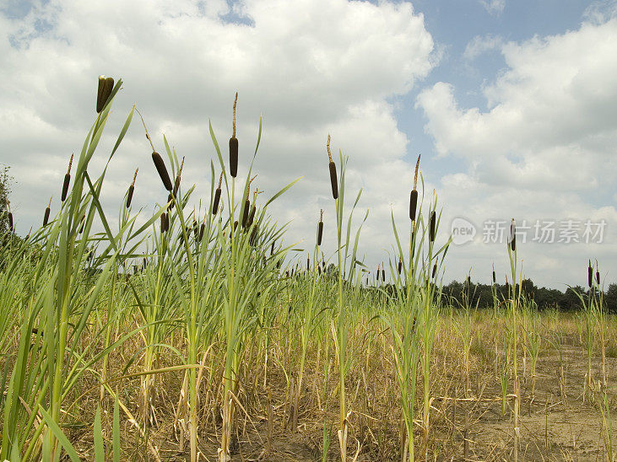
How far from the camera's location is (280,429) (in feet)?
7.75

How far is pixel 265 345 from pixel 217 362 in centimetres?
95

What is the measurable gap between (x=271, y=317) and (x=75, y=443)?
1.54 meters

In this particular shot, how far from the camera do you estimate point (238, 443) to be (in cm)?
201

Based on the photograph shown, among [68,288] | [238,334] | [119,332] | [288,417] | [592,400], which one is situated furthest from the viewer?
[592,400]

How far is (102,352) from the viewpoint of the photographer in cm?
106

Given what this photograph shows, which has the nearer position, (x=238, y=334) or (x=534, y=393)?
(x=238, y=334)

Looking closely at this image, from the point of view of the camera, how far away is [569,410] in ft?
10.7

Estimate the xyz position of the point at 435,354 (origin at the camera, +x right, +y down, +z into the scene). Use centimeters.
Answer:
(160, 156, 497)

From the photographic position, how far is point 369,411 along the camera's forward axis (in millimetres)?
2545

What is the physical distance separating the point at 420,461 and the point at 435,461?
4.1 inches

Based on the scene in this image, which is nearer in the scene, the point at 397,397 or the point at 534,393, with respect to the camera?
the point at 397,397

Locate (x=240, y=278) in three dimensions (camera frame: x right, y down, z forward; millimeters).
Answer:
(-346, 245, 1999)

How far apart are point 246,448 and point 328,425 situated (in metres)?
0.59

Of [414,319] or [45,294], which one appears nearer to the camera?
[45,294]

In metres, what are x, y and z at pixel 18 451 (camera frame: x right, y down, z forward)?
(-0.68, 0.52, 0.90)

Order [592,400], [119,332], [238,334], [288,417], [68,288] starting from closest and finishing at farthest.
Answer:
1. [68,288]
2. [238,334]
3. [288,417]
4. [119,332]
5. [592,400]

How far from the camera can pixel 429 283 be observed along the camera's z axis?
1.89 m

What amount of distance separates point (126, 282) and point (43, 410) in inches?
95.6

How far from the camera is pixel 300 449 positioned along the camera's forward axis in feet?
6.96

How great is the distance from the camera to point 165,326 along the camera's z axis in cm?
229

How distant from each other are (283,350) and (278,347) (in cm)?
7

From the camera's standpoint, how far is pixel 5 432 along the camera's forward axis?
0.97m
